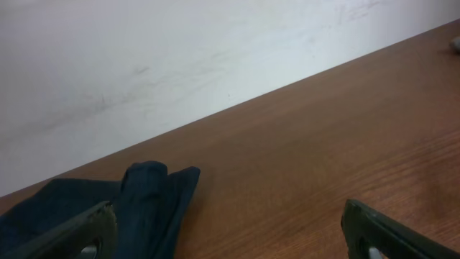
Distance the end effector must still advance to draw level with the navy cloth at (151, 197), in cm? 15.0 cm along the approach axis.
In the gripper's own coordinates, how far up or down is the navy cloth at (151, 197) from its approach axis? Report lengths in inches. It's 5.1 in down in the gripper's frame.
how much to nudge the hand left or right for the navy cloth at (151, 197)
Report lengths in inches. 3.9 in to the left, approximately.
